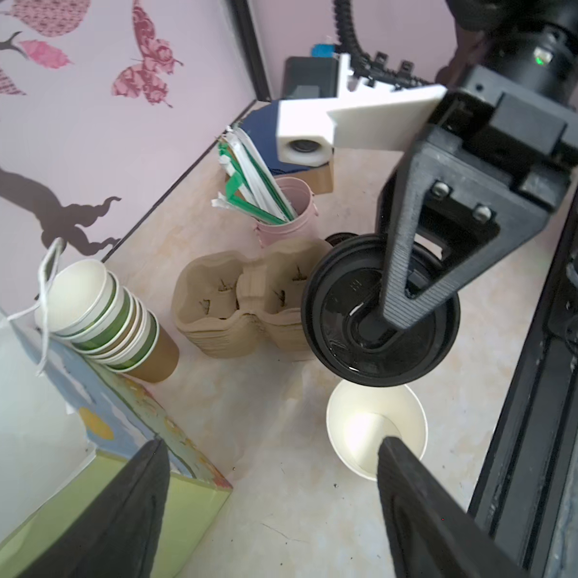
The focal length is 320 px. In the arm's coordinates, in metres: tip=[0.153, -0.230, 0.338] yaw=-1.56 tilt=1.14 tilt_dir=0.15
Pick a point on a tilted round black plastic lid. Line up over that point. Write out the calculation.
Tilted round black plastic lid: at (341, 319)
Where the gripper would land: (355, 517)
Offset right in the picture ≈ 0.026 m (as if seen from straight overhead; perspective puts the point's pixel left of the landing spot)
Offset up in the picture ≈ 0.078 m
Picture right, in the arm's axes = (cos(yaw), sin(yaw)) = (cos(-1.56), sin(-1.56)) = (0.011, -1.000)
Picture up, in the arm's axes = (-sin(yaw), cos(yaw)) = (1.000, 0.011)
Move = offset right × picture right + offset up × picture up = 0.026 × (0.011, -1.000) + 0.078 × (1.000, 0.011) = (0.078, -0.025) m
Goal = tip + move = (0.153, -0.230) + (0.078, -0.025) = (0.231, -0.255) m
Length of the move = √(0.078² + (-0.025)²) = 0.082 m
Lined up before the move (within 0.02 m)? 0.082 ≥ 0.02, so no
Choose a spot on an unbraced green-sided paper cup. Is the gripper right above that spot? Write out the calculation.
Unbraced green-sided paper cup: at (362, 424)
Where the gripper would land: (355, 517)
Offset right in the picture ≈ 0.024 m
Offset up in the picture ≈ 0.086 m
Picture right, in the arm's axes = (cos(yaw), sin(yaw)) = (cos(-1.56), sin(-1.56)) = (0.011, -1.000)
Picture up, in the arm's axes = (-sin(yaw), cos(yaw)) = (1.000, 0.011)
Move = offset right × picture right + offset up × picture up = 0.024 × (0.011, -1.000) + 0.086 × (1.000, 0.011) = (0.086, -0.023) m
Goal = tip + move = (0.153, -0.230) + (0.086, -0.023) = (0.239, -0.253) m
Length of the move = √(0.086² + (-0.023)²) = 0.089 m
Lined up (within 0.02 m)? 0.089 ≥ 0.02, so no
